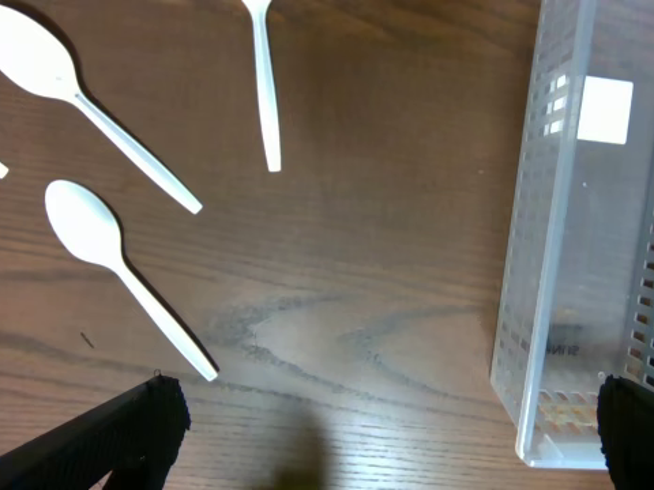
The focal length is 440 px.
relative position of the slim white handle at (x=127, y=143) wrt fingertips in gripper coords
17 cm to the left / 1 cm up / 22 cm forward

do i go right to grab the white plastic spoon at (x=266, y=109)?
no

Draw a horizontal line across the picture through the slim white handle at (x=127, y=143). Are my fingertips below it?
yes

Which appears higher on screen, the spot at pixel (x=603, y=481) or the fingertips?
the fingertips

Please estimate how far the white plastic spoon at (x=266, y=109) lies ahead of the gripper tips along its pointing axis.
24 cm

